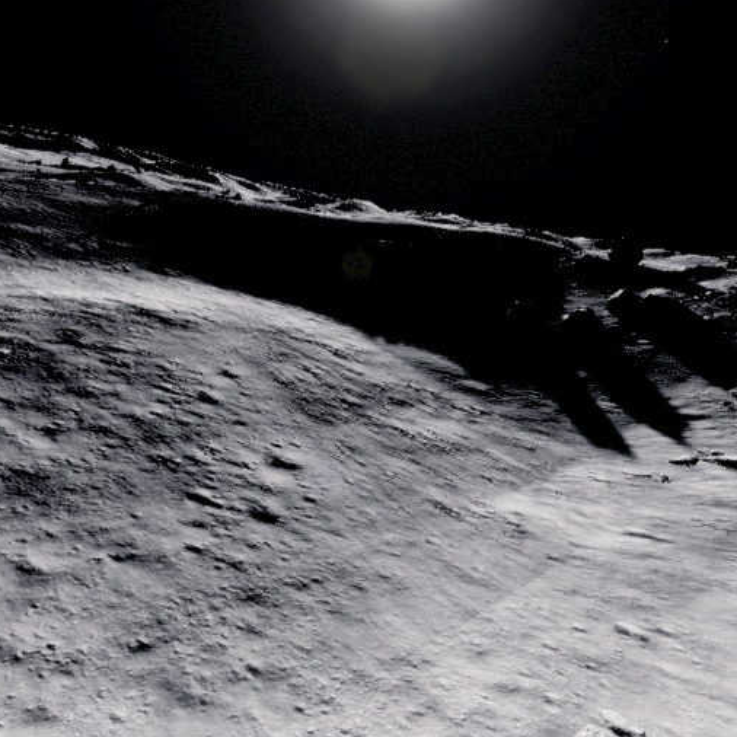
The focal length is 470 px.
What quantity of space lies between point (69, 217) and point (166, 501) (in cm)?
4799

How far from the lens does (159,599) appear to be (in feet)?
36.6

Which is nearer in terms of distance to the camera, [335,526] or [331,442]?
[335,526]

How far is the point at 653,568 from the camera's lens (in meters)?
15.4

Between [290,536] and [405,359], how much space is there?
68.3 feet

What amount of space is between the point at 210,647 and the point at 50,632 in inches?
133

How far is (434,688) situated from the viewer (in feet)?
34.2

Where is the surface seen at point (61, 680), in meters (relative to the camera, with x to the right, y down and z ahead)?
(-5.97, 6.06, 8.86)

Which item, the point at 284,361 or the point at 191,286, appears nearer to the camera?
the point at 284,361

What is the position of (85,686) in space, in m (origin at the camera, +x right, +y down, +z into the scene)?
(-5.50, 6.15, 8.86)

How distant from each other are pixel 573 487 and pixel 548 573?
6.85 metres

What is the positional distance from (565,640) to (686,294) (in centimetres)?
4036

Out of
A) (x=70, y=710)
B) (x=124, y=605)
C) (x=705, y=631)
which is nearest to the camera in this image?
(x=70, y=710)

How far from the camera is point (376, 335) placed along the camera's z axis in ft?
123

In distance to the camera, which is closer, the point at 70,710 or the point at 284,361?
the point at 70,710

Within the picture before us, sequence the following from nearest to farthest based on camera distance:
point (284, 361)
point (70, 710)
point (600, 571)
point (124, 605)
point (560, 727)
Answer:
1. point (70, 710)
2. point (560, 727)
3. point (124, 605)
4. point (600, 571)
5. point (284, 361)

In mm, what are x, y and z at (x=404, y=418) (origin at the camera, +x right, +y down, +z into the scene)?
(1742, 2585, 24262)

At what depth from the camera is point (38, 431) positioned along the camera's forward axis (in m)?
16.1

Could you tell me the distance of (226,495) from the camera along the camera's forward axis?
15413mm

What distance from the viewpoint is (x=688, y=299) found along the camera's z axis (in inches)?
1628

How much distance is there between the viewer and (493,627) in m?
12.6

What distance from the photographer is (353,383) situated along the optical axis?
87.6ft

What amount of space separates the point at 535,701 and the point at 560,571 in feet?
18.1
